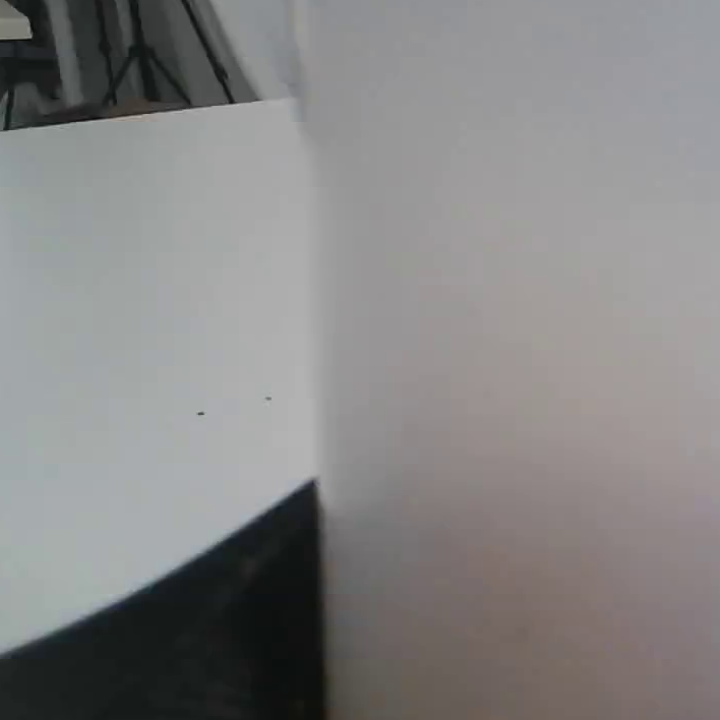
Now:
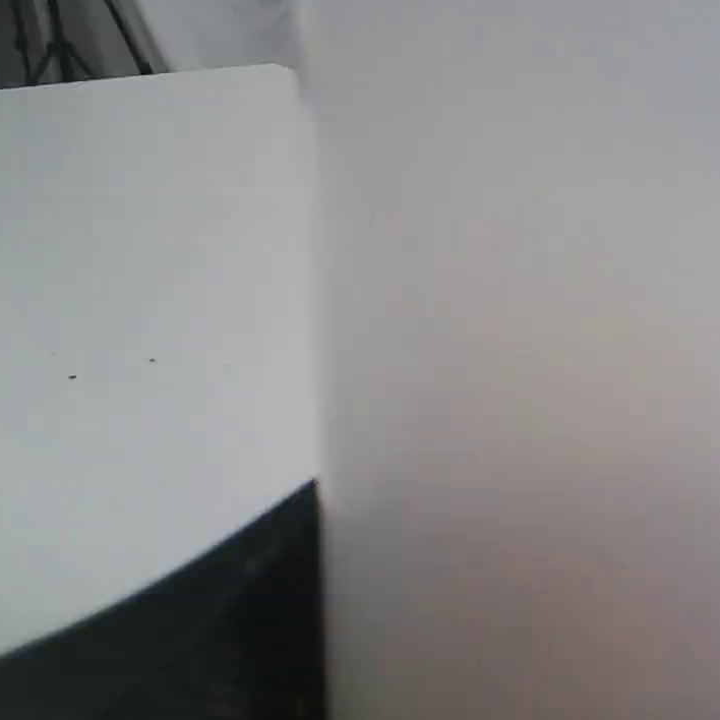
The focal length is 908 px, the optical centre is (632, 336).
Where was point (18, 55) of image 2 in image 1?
[102, 58]
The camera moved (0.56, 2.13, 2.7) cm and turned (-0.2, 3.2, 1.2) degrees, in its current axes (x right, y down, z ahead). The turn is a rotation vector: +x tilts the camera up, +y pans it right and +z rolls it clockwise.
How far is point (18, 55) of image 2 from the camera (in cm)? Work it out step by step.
Match in image 1: (102, 58)
Lens distortion: small
Without the rotation = (102, 58) rotated by (0.2, -3.2, -1.2) degrees = (25, 57)
Shift in x = 25 − 18 = 7 px, too small to triangulate
Depth ≈ 235.5 cm
